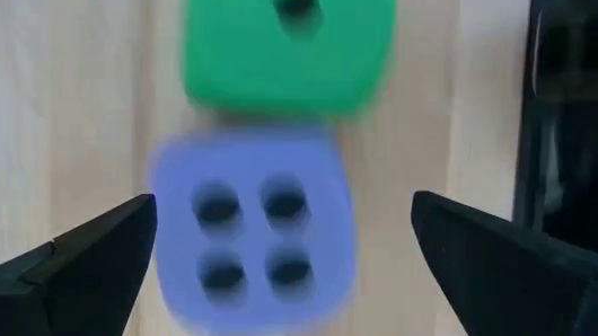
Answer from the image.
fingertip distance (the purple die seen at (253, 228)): 0.9 inches
